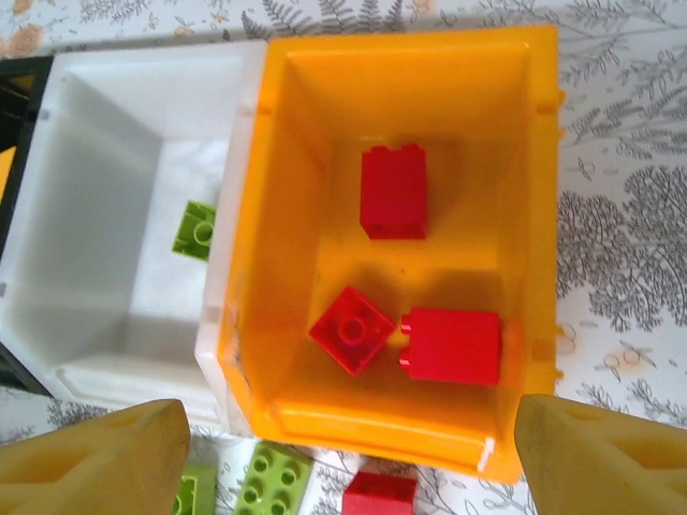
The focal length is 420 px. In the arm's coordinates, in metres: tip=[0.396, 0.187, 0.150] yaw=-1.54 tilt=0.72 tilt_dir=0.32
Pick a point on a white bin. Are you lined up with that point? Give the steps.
White bin: pixel (107, 128)
Where the gripper would land, going straight down: (410, 384)
Offset right in the image: about -0.159 m
Offset up in the image: about 0.144 m
Image right, in the arm's axes = (cos(yaw), sin(yaw)) = (cos(-1.54), sin(-1.54)) = (0.031, -1.000)
Image up, in the arm's axes = (-sin(yaw), cos(yaw)) = (1.000, 0.031)
Move = offset right * image right + offset up * image up = -0.159 * (0.031, -1.000) + 0.144 * (1.000, 0.031) = (0.139, 0.163) m
Target = tip + move = (0.396, 0.187) + (0.139, 0.163) = (0.535, 0.350) m
Distance to move = sqrt(0.139^2 + 0.163^2) = 0.214 m
Lined up (within 0.02 m)? 0.214 >= 0.02, so no
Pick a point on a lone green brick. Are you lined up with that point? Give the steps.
Lone green brick: pixel (195, 231)
Where the gripper would land, going straight down: (410, 384)
Offset right in the image: about -0.114 m
Offset up in the image: about 0.086 m
Image right, in the arm's axes = (cos(yaw), sin(yaw)) = (cos(-1.54), sin(-1.54)) = (0.031, -1.000)
Image up, in the arm's axes = (-sin(yaw), cos(yaw)) = (1.000, 0.031)
Move = offset right * image right + offset up * image up = -0.114 * (0.031, -1.000) + 0.086 * (1.000, 0.031) = (0.082, 0.117) m
Target = tip + move = (0.396, 0.187) + (0.082, 0.117) = (0.478, 0.304) m
Distance to move = sqrt(0.082^2 + 0.117^2) = 0.143 m
Lined up (within 0.02 m)? 0.143 >= 0.02, so no
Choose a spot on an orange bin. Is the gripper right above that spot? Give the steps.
Orange bin: pixel (537, 193)
Where the gripper would land, going straight down: (410, 384)
Offset right in the image: about 0.056 m
Offset up in the image: about 0.068 m
Image right, in the arm's axes = (cos(yaw), sin(yaw)) = (cos(-1.54), sin(-1.54)) = (0.031, -1.000)
Image up, in the arm's axes = (-sin(yaw), cos(yaw)) = (1.000, 0.031)
Move = offset right * image right + offset up * image up = 0.056 * (0.031, -1.000) + 0.068 * (1.000, 0.031) = (0.070, -0.054) m
Target = tip + move = (0.396, 0.187) + (0.070, -0.054) = (0.466, 0.133) m
Distance to move = sqrt(0.070^2 + (-0.054)^2) = 0.088 m
Lined up (within 0.02 m)? 0.088 >= 0.02, so no
